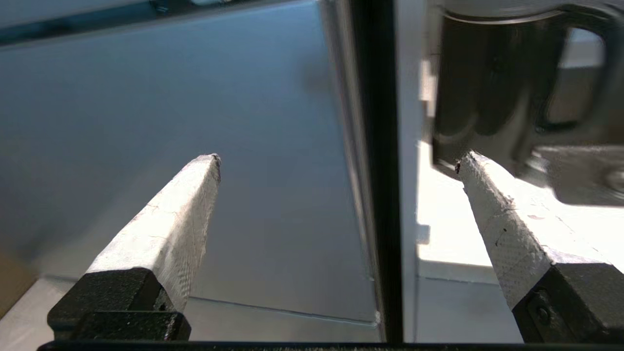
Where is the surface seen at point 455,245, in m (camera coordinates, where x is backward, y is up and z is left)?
(-0.388, -0.083, -0.175)

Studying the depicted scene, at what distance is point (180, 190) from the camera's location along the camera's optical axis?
0.107 meters

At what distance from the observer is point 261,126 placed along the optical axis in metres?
0.205

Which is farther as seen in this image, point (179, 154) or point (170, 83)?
point (179, 154)

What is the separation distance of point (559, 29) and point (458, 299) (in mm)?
341

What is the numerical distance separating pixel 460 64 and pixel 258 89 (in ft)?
0.884

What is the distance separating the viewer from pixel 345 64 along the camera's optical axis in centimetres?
18.2

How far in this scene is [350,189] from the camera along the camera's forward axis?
230 millimetres

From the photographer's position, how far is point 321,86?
0.176 metres

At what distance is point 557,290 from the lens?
0.251 ft

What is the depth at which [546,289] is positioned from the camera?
0.262ft

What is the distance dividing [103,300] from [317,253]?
0.244 m

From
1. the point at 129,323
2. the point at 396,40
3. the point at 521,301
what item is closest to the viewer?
the point at 129,323

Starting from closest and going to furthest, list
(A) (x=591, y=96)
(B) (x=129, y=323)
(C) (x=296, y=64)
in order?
(B) (x=129, y=323) < (C) (x=296, y=64) < (A) (x=591, y=96)

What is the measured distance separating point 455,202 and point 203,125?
354 mm

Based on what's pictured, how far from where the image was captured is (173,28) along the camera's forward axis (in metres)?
0.169

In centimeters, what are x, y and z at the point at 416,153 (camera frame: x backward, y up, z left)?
(-28.7, 2.3, -9.3)

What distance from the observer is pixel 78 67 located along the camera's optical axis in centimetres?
20.1

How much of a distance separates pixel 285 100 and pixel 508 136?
1.073ft

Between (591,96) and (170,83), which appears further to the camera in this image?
(591,96)

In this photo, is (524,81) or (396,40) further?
(524,81)

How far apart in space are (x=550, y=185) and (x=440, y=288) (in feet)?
0.666

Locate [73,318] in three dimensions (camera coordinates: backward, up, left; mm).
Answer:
(-68, -30, 52)
